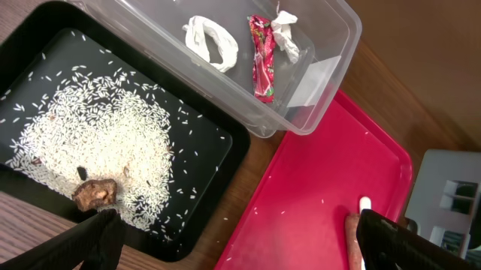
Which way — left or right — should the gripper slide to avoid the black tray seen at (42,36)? Right
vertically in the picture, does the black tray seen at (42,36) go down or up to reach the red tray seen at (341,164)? Down
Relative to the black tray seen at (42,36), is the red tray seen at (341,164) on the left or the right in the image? Right
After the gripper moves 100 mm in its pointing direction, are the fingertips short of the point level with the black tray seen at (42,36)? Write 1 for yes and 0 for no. 1
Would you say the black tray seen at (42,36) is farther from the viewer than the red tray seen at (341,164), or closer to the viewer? Closer
